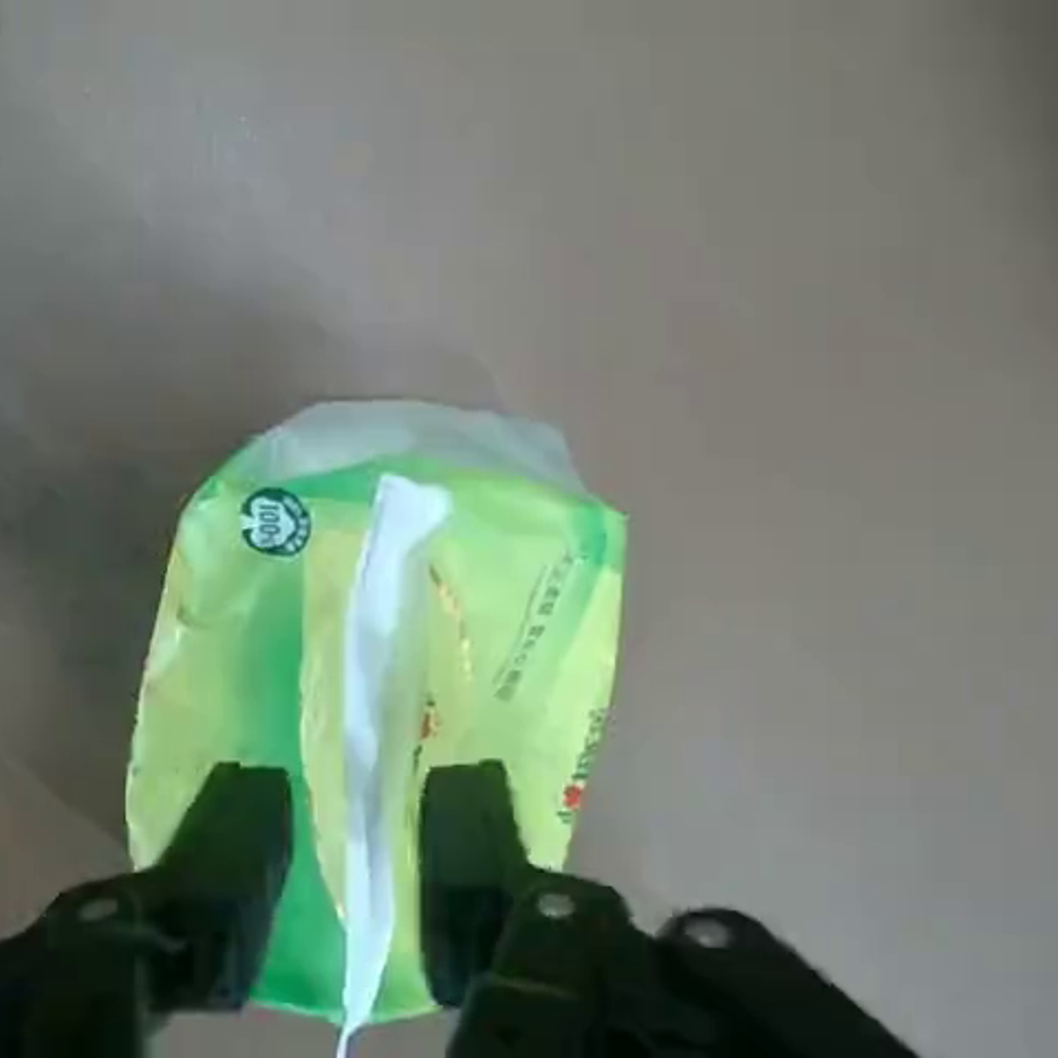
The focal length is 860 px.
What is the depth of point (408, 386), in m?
0.223
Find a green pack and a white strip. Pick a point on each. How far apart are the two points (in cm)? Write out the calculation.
Green pack: pixel (395, 585), depth ≈ 17.0 cm
White strip: pixel (411, 508), depth ≈ 16.5 cm
Gap across the image ≈ 1.5 cm
Depth gap = 17.0 - 16.5 = 0.5 cm
Total distance = √(gap across the image² + depth gap²) = √(1.5² + 0.5²) = 1.6 cm
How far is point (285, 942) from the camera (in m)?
0.192
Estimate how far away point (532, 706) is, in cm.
20.3
